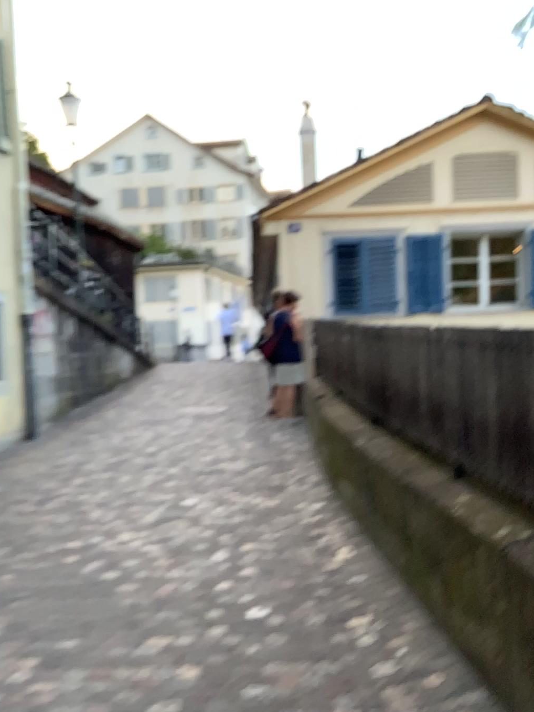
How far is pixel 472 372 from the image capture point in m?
3.35

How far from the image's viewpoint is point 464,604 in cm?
313

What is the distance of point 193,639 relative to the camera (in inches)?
138

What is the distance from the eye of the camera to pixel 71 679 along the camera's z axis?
313 centimetres

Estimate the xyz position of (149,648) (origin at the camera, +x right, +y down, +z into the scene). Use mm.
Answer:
(-479, 1194, 3420)

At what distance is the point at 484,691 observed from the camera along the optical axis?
9.41ft

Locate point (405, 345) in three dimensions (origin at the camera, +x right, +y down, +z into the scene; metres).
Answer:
(0.72, -0.06, 4.38)

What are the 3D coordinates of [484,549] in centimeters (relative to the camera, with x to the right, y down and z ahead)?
(76, 68, 290)

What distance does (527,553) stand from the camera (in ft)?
8.37

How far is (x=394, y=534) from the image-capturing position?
4.41 metres

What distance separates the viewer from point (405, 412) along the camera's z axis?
4.57 metres

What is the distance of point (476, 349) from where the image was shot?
3278mm
